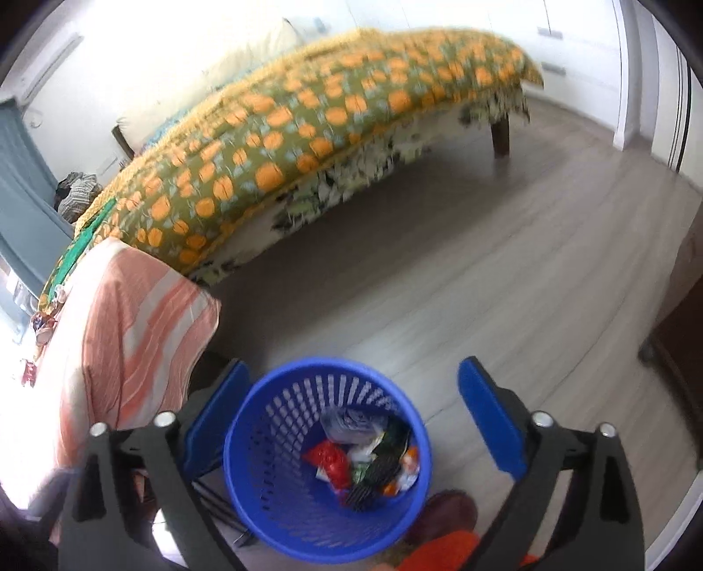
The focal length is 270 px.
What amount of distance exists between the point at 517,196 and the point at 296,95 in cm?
66.9

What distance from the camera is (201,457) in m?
0.061

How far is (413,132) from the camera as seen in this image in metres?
0.580

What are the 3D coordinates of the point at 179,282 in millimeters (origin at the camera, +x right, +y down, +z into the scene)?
(-331, -17, 445)

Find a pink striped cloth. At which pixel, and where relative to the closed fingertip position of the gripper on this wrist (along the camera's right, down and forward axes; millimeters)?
[132,316], offset (-279, -4, 129)

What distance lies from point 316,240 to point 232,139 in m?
0.440

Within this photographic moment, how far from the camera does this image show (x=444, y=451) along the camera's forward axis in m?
0.409

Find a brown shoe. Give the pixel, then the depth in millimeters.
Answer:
[444,510], 306 millimeters

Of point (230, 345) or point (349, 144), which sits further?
point (230, 345)

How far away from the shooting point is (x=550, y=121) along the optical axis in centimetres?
85.9

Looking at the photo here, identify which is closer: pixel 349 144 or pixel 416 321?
pixel 349 144

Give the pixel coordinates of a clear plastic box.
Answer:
(352,424)

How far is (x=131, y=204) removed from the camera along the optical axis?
0.422m

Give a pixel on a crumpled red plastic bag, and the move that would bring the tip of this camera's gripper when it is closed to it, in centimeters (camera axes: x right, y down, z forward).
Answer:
(332, 461), offset (-3.4, 25.2, 26.2)

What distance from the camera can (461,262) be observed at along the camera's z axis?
0.618 metres

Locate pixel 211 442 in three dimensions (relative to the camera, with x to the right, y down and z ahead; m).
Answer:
(-0.046, 0.050, 0.069)

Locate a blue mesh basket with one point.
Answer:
(273, 483)

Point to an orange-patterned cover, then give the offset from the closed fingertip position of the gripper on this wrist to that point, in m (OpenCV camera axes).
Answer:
(308,114), offset (-0.083, -0.364, 0.293)

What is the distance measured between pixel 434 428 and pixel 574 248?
567 millimetres

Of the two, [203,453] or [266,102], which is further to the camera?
[266,102]

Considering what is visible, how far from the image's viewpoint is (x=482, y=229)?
25.62 inches

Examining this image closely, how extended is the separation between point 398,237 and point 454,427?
19.62 inches

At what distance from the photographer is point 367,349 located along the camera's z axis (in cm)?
57.6
